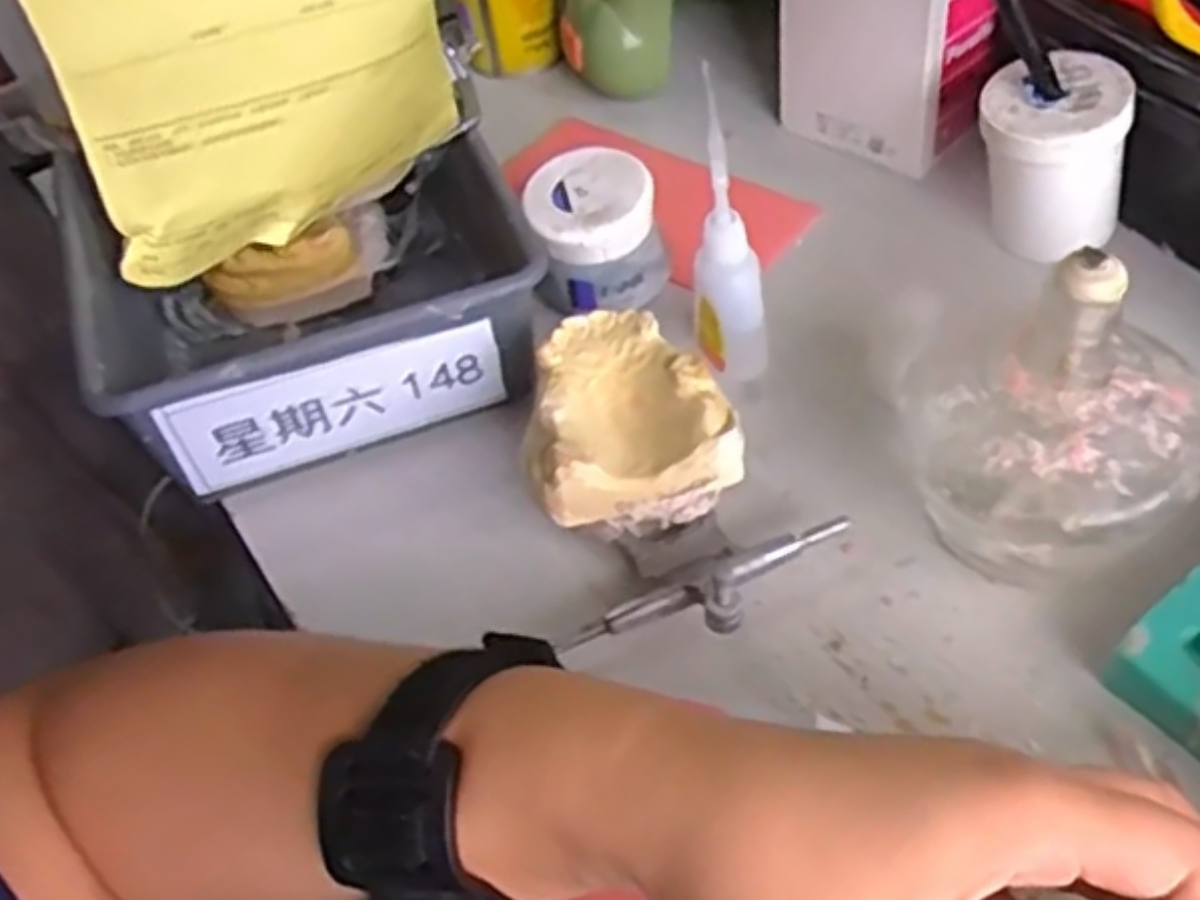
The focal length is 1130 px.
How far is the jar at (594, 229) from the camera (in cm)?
44.3
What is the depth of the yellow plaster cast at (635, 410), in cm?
38.1
